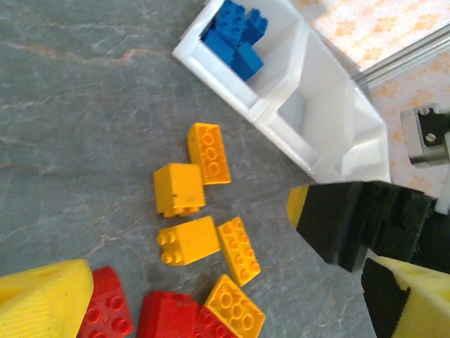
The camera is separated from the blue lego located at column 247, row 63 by 35 centimetres.
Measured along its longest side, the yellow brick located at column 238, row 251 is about 6 centimetres.
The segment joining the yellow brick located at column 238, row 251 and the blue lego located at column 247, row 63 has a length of 23 centimetres.
